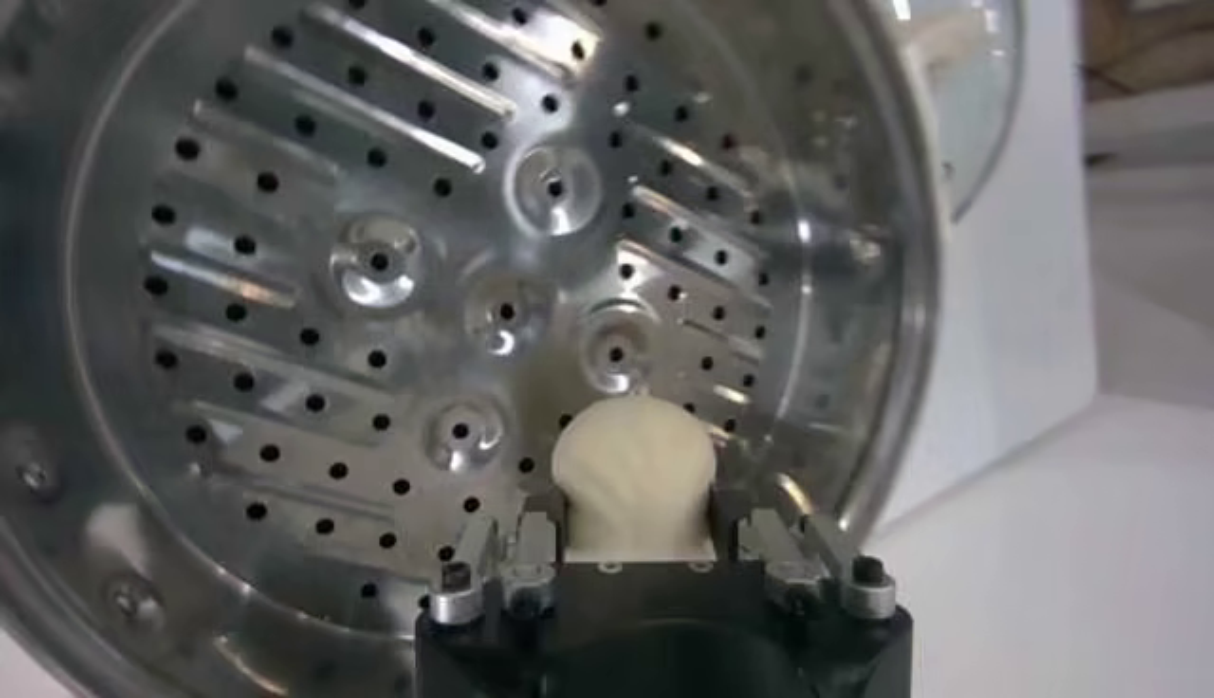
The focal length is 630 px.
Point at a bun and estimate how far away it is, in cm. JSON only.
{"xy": [632, 475], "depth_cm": 22.9}
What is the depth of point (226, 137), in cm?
20.2
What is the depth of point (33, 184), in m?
0.178
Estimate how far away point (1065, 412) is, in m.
0.606
